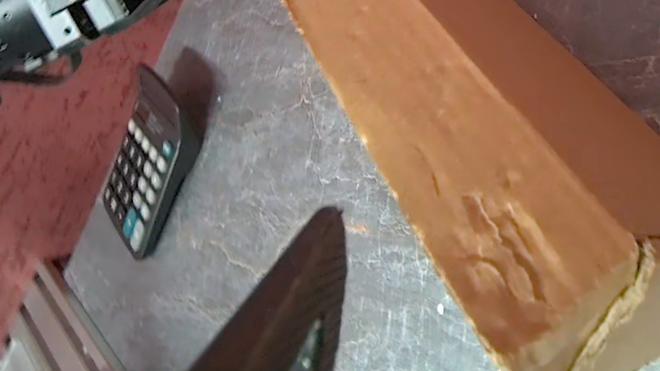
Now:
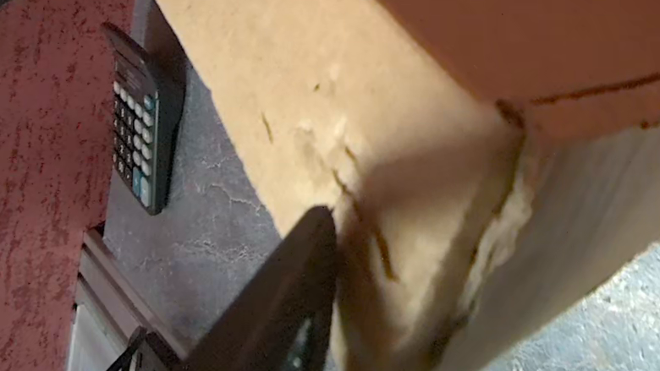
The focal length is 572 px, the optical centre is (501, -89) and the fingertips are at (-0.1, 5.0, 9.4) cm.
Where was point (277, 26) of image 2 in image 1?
[462, 132]
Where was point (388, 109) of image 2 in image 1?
[555, 211]
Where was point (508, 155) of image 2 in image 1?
[635, 262]
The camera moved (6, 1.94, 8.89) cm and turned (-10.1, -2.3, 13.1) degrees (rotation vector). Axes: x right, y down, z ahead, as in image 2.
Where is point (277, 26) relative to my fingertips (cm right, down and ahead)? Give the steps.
Match in image 1: (462, 132)
Lens distortion: small
Corrected for the turn = (462, 132) rotated by (10.1, 2.3, -13.1) degrees = (524, 24)
Disparity in x = 524 − 277 = 247 px
Pixels from centre = 524 − 501 = 23 px
Depth = (focal length × move right − pixels from centre × move ahead) / disparity = (572 × 6 − 23 × 8.89) / 247 = (3432 − 204.47) / 247 = 3227.53 / 247 = 13.1 cm
Right of the camera = (x − centre x) × depth / focal length = (277 − 501) × 13.1 / 572 = -5.1 cm
Down from the camera = (y − centre y) × depth / focal length = (26 − (-89)) × 13.1 / 572 = 2.6 cm
From the fingertips = (right, down, depth) − fingertips = (-5.1, 2.6, 13.1) − (-0.1, 5.0, 9.4) = (-5.0, -2.4, 3.7) cm
Would closing now pinch that exact spot? no
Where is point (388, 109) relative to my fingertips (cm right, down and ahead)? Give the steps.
Match in image 1: (555, 211)
Lens distortion: small
Corrected for the turn = (555, 211) rotated by (10.1, 2.3, -13.1) degrees = (625, 74)
Disparity in x = 625 − 388 = 237 px
Pixels from centre = 625 − 501 = 124 px
Depth = (focal length × move right − pixels from centre × move ahead) / disparity = (572 × 6 − 124 × 8.89) / 237 = (3432 − 1102.36) / 237 = 2329.64 / 237 = 9.8 cm
Right of the camera ≈ -1.9 cm
Down from the camera ≈ 3.2 cm
From the fingertips = (right, down, depth) − fingertips = (-1.9, 3.2, 9.8) − (-0.1, 5.0, 9.4) = (-1.8, -1.8, 0.4) cm
Would closing now pinch that exact spot? maybe
